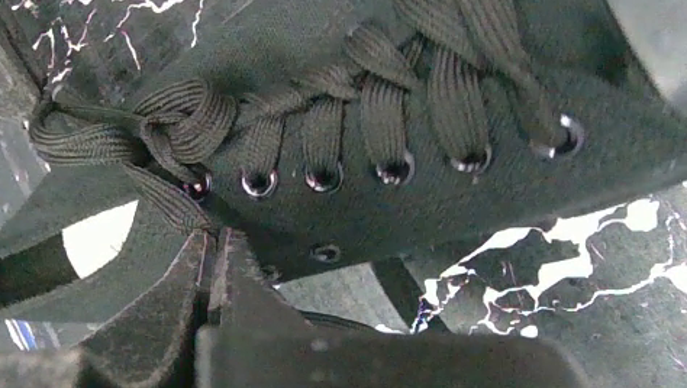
[INFO] direct distance pixel (479,78)–pixel (652,123) (mm): 30
[INFO] pixel (306,256) depth (mm): 146
[INFO] viewer distance to pixel (521,204) (mm): 126
